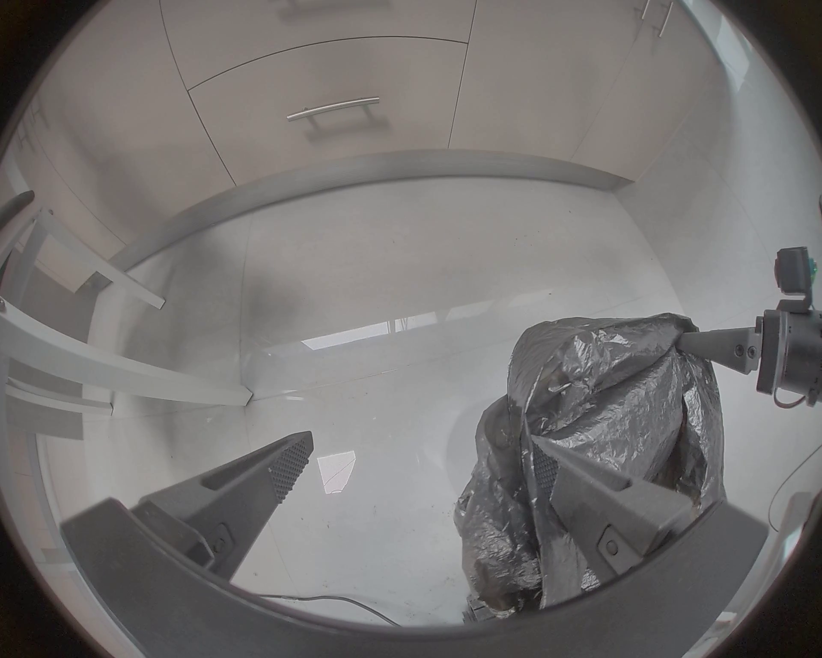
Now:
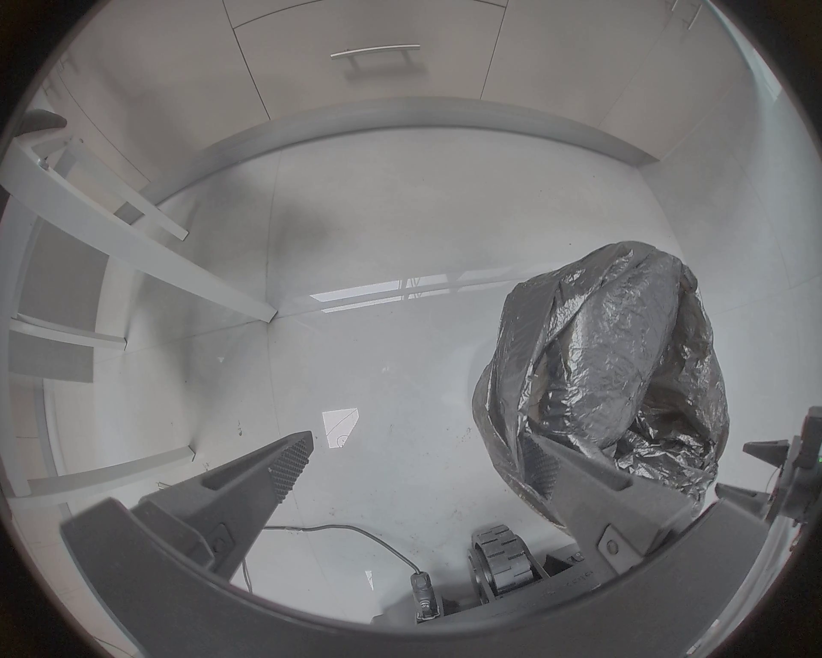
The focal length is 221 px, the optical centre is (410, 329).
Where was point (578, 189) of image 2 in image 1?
[555, 230]
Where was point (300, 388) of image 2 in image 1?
hidden
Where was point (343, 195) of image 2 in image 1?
[313, 264]
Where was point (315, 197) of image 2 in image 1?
[285, 267]
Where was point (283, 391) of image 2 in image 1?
hidden
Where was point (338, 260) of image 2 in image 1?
[311, 338]
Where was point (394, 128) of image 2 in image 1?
[364, 184]
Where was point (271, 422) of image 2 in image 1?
hidden
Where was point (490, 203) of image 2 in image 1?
[465, 261]
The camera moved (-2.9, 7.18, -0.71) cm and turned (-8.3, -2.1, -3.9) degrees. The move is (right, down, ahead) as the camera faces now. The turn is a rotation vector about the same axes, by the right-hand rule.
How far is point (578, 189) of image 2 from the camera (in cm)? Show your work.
Match in image 1: (555, 230)
Lens distortion: too large to triangulate
Depth by eye: about 43.7 cm
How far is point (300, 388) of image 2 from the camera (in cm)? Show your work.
Match in image 1: hidden, so can't triangulate
Depth by eye: about 32.1 cm
